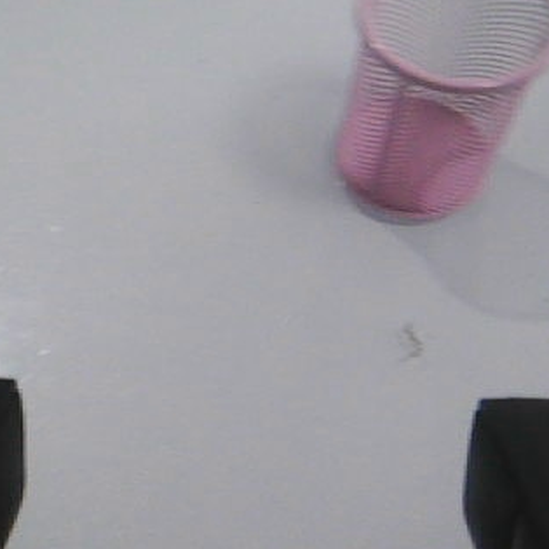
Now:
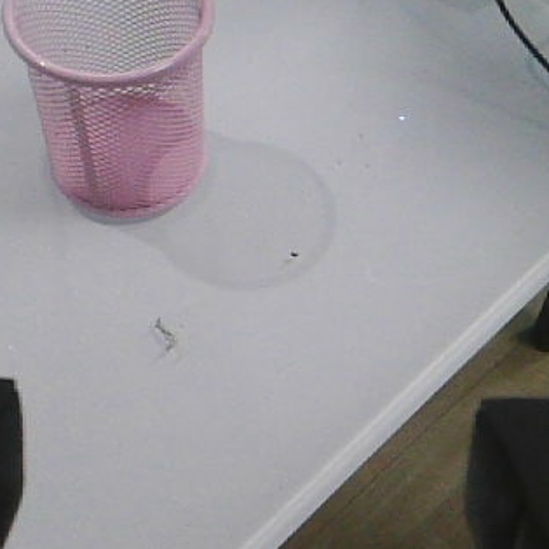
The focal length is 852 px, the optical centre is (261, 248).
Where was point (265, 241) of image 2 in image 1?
[531, 275]
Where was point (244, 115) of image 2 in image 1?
[533, 143]
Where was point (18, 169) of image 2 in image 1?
[302, 146]
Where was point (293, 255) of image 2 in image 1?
out of view
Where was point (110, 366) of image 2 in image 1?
[354, 357]
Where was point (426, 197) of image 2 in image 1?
out of view
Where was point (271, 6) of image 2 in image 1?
out of view
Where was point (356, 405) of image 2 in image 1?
out of view
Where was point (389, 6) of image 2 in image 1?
out of view
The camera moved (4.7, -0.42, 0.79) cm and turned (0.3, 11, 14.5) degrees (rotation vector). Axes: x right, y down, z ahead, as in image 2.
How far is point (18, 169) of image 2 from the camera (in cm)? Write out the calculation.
Same point in image 1: (302, 146)
Lens distortion: small
With the camera's turn undone = (302, 146) rotated by (-0.3, -11, -14.5) degrees = (113, 163)
Parallax in x = 113 - 18 = 95 px
Pixels from centre = 113 - 261 = -148 px
Depth = (focal length * move right - pixels from centre * move ahead) / parallax = (852 * 4.7 - (-148) * 0.79) / 95 = (4004.4 - (-116.92)) / 95 = 4121.32 / 95 = 43.4 cm
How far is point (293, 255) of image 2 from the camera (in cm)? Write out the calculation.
Same point in image 1: out of view, so can't triangulate
Depth by eye ~ 42.2 cm
